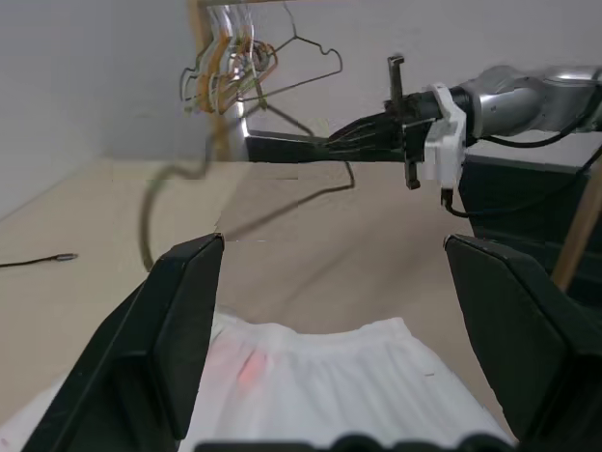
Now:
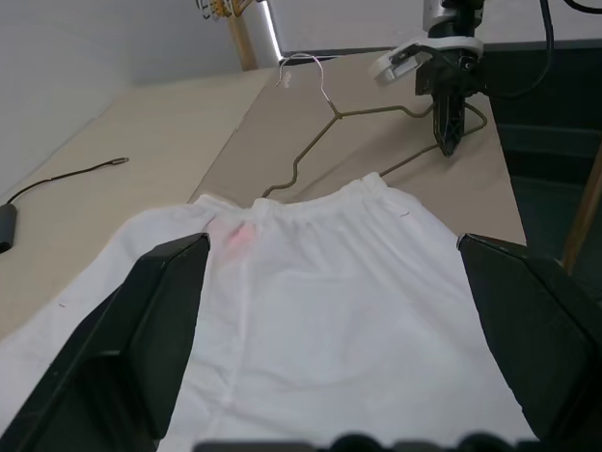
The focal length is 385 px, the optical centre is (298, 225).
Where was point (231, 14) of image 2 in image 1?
[214, 110]
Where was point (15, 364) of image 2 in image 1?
out of view
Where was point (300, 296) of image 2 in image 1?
out of view
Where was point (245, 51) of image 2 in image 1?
[221, 140]
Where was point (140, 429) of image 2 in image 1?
on the gripper
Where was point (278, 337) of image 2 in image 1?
out of view
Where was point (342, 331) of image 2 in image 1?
out of view
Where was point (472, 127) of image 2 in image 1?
hidden
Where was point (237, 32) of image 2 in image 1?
[217, 122]
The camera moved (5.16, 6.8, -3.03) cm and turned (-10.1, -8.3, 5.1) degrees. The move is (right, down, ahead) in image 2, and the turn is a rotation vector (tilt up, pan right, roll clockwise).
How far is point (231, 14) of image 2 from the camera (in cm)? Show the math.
Match in image 1: (214, 110)
Lens distortion: small
Without the rotation = (214, 110) rotated by (10.1, 8.3, -5.1) degrees = (254, 41)
Disparity in y = 41 - 14 = 27 px
Pixels from centre = 41 - 225 = -184 px
Depth = (focal length * move down - pixels from centre * move ahead) / disparity = (385 * 6.8 - (-184) * (-3.03)) / 27 = (2618 - 557.52) / 27 = 2060.48 / 27 = 76.3 cm
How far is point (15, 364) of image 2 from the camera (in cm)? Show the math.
Match in image 1: out of view, so can't triangulate
Depth by eye ≈ 37.3 cm
